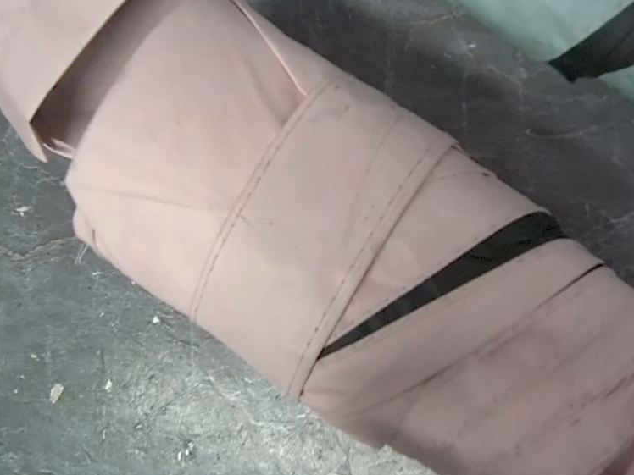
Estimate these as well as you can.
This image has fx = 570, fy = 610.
(1) Checking: how far is the surface at (523,383) from my camera right now, in centimetres? Use a full sentence.
Solution: Along the camera's viewing axis, the surface at (523,383) is 11.3 cm out.
(2) How far are the surface at (412,0) and the surface at (523,383) from each other, in centimetres? Use a full sentence.
Solution: Taking depth into account, the surface at (412,0) and the surface at (523,383) are 9.8 cm apart.
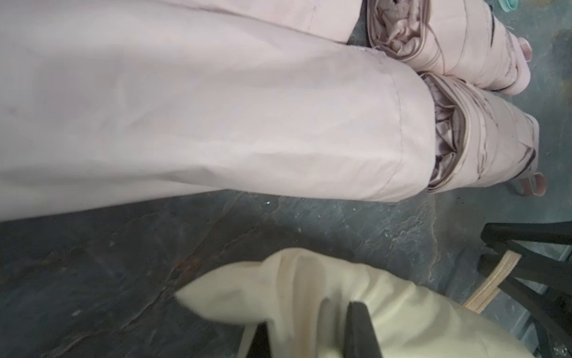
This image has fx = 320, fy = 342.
(3) Checking: how far is the surface at (414,30) from my camera right now, in centimetres? Use a full sentence.
Solution: Along the camera's viewing axis, the surface at (414,30) is 15.7 cm out.
(4) How far are the surface at (492,146) and the surface at (202,152) from each other, in centimetres? Use a full sentence.
Solution: Taking depth into account, the surface at (492,146) and the surface at (202,152) are 16.1 cm apart.
